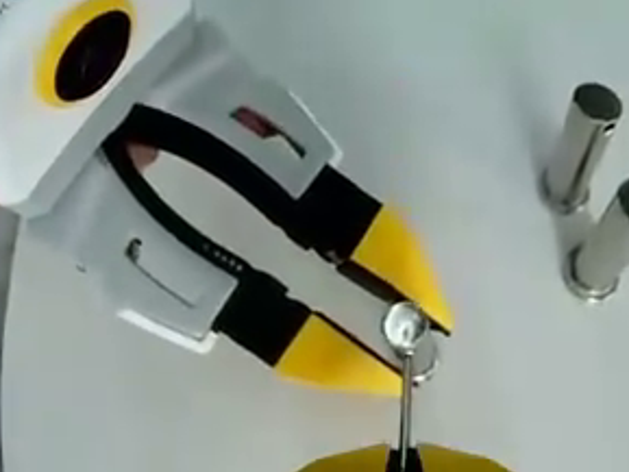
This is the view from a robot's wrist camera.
The estimated depth of the point at (38, 346) from the camera is 0.232 m.
Taking depth into account, the point at (458, 162) and the point at (38, 346) are 0.255 m apart.
In this photo, of the point at (205, 70) and the point at (466, 294), the one closer to the camera is the point at (205, 70).
Along the camera's viewing axis, the point at (138, 407) is 0.201 m out.
The point at (497, 353) is at a depth of 0.173 m.
Straight-line distance, the point at (466, 294) to the point at (229, 381): 0.110 m.
The depth at the point at (458, 162) is 0.217 m.
The distance from the camera to the point at (229, 381) is 0.196 m.
